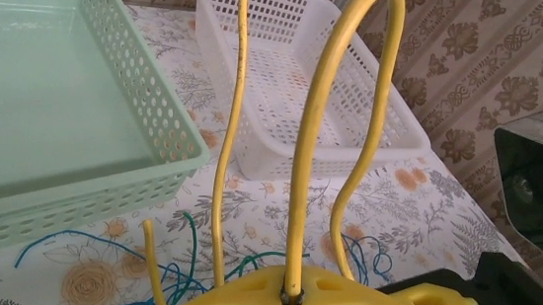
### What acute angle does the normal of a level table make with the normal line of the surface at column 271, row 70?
1 deg

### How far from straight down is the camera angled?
48 deg

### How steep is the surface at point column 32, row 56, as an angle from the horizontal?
0 deg

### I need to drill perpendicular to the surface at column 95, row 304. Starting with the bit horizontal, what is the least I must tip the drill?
90 deg

